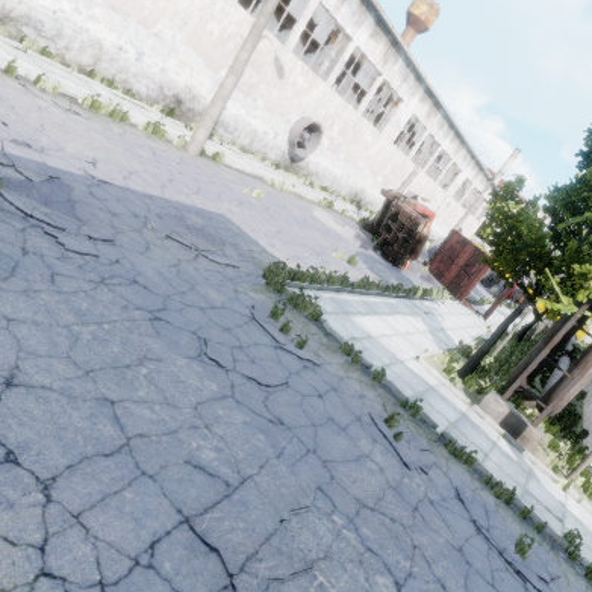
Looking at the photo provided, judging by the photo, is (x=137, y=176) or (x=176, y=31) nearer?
(x=137, y=176)

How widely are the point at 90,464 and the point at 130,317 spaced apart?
279 centimetres

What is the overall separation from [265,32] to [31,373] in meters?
22.0

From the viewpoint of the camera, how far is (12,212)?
25.6 feet

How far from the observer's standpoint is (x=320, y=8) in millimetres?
28192

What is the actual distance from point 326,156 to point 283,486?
28.8m

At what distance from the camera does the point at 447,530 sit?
6604 millimetres

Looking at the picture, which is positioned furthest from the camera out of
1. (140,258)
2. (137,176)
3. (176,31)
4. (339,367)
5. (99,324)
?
(176,31)

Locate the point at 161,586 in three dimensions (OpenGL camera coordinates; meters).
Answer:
(-1.05, -2.31, -3.86)

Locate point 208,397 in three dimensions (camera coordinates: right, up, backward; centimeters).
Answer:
(-109, -133, -638)

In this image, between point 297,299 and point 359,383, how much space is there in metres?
2.55

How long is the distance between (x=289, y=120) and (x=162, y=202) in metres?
17.5

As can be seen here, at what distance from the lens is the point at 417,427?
29.8 ft

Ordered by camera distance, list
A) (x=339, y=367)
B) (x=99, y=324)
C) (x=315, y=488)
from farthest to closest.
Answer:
(x=339, y=367) → (x=99, y=324) → (x=315, y=488)

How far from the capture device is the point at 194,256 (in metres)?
10.3

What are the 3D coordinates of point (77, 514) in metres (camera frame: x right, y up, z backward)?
(-1.73, -1.77, -4.08)

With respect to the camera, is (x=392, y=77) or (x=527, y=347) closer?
(x=527, y=347)

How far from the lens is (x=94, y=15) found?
722 inches

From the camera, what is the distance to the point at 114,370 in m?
5.88

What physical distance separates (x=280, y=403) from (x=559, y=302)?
31.5 ft

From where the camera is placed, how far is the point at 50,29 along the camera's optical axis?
17.8m

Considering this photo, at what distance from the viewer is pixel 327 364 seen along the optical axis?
9.37 m

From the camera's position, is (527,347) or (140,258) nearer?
(140,258)
